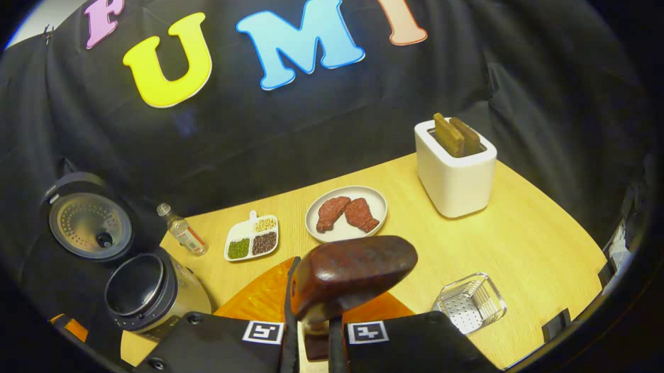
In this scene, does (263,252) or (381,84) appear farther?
(381,84)

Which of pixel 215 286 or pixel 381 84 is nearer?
pixel 215 286

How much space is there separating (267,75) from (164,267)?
2.072 ft

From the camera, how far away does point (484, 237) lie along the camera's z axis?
388mm

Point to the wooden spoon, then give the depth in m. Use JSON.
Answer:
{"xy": [347, 274], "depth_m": 0.058}

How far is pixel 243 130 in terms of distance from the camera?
26.05 inches

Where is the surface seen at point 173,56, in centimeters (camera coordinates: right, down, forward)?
(-48.5, -44.5, 45.9)

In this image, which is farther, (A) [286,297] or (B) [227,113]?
(B) [227,113]

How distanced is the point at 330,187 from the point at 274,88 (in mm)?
386

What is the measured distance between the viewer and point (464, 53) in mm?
638

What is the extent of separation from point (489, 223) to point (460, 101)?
2.033ft

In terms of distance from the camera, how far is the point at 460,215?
0.441 metres

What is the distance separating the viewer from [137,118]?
0.527 meters

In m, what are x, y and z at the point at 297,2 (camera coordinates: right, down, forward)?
(-0.090, -0.631, 0.467)

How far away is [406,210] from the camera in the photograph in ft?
1.757

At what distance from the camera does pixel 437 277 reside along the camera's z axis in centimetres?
36.0

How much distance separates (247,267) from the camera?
0.504m

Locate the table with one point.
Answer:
(518, 245)

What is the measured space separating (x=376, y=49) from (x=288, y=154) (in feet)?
1.636

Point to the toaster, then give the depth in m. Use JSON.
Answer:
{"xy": [455, 171], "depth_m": 0.373}
